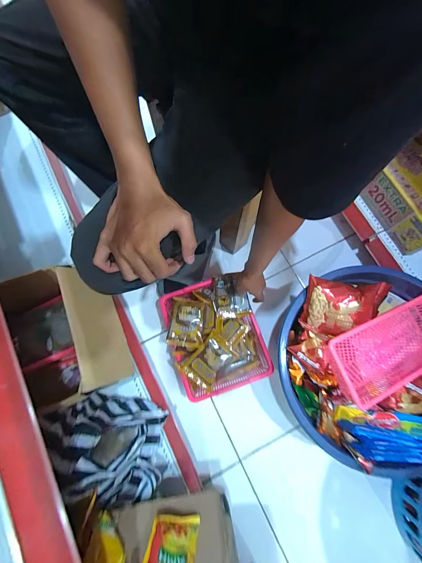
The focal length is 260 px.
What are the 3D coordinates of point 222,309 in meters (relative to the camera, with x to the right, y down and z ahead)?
(0.031, 0.075, 0.686)

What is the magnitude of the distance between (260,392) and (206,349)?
220 millimetres

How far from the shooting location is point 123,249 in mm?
288

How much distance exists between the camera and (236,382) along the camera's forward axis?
2.163 feet

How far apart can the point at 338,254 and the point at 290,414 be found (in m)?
0.51

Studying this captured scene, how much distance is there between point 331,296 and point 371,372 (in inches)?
6.93

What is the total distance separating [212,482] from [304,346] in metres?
0.44

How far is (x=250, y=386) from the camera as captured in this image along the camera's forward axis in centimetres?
73.3

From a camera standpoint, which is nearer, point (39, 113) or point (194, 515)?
point (194, 515)

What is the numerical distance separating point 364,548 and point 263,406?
1.283ft

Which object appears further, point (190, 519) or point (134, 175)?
point (190, 519)

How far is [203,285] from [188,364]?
0.697 ft

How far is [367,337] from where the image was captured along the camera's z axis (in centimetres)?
57.5

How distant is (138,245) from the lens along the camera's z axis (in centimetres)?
28.2

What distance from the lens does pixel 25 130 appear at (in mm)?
819

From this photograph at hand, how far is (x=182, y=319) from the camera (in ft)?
2.20

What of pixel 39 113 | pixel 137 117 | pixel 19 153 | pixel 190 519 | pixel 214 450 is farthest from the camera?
pixel 19 153

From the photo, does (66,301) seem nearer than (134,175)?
No

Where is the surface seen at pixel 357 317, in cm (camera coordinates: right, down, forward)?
(33.0, 8.2, 57.7)

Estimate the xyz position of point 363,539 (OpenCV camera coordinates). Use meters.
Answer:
(0.377, 0.639, 0.634)

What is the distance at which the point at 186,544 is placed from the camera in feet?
1.23

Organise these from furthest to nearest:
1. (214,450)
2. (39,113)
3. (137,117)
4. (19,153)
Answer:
(19,153), (214,450), (39,113), (137,117)

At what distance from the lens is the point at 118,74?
0.844 feet
